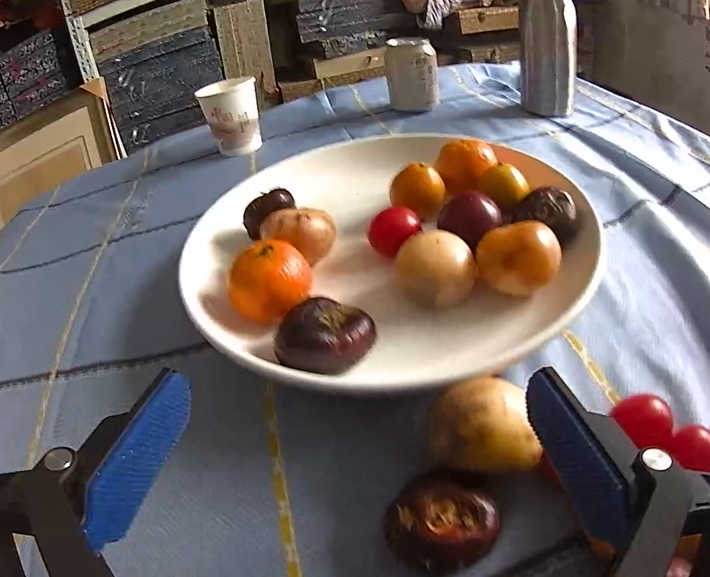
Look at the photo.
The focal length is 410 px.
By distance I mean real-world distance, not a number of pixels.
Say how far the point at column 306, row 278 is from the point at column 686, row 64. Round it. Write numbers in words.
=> one hundred sixty-two centimetres
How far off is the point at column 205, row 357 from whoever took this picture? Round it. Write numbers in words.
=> twenty-three centimetres
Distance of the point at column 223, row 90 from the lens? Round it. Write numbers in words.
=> forty-four centimetres
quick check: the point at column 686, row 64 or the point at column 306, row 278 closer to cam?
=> the point at column 306, row 278
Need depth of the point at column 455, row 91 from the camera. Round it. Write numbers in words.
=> fifty-four centimetres
